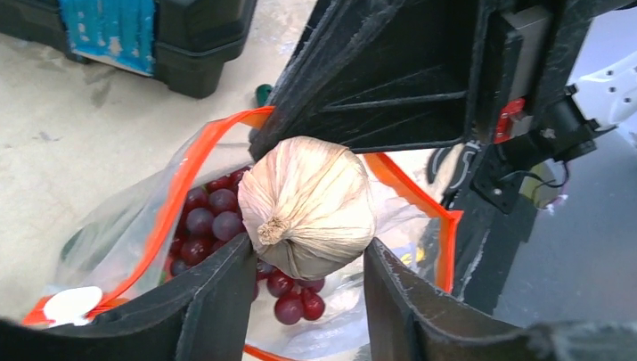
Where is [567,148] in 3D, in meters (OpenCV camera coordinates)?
(0.306, -0.040, 0.462)

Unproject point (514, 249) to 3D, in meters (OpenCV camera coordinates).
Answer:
(0.266, 0.093, 0.511)

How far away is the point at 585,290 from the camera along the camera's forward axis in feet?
1.741

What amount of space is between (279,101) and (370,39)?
40 millimetres

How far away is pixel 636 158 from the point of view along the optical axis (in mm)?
702

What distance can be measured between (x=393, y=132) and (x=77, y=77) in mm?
386

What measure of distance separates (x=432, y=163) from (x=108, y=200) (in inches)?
15.22

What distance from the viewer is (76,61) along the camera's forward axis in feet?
1.314

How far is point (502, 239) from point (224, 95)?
0.403 metres

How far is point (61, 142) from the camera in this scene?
0.369 meters

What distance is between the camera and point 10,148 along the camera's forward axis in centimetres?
35.2

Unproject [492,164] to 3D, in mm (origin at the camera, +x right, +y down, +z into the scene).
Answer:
(250, -23, 544)

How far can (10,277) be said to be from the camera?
1.041 feet

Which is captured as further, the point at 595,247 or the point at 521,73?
the point at 595,247

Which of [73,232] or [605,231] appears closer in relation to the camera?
[73,232]

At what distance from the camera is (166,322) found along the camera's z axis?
6.9 cm

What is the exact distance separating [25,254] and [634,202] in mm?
861

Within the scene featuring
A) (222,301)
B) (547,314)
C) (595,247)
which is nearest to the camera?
(222,301)

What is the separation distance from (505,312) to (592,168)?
0.345m

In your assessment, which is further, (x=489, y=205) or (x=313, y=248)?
(x=489, y=205)

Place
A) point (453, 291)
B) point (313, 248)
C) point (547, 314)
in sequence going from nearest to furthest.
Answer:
point (313, 248)
point (453, 291)
point (547, 314)

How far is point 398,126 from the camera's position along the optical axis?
0.466 feet

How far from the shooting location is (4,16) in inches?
13.93
